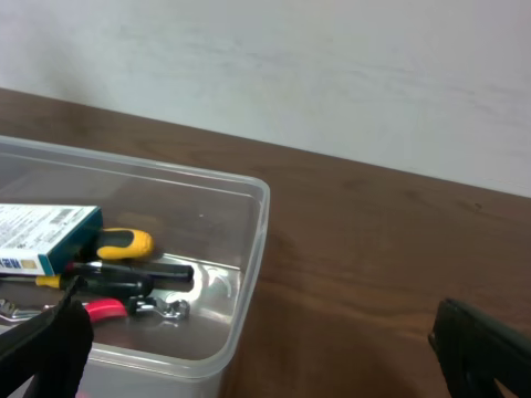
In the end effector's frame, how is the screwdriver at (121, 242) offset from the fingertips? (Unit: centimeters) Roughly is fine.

left by 13; down by 10; forward by 21

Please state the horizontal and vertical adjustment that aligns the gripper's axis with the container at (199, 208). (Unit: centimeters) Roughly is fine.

left by 6; down by 7

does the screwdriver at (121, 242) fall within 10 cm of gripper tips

no

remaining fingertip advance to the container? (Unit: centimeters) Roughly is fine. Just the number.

22

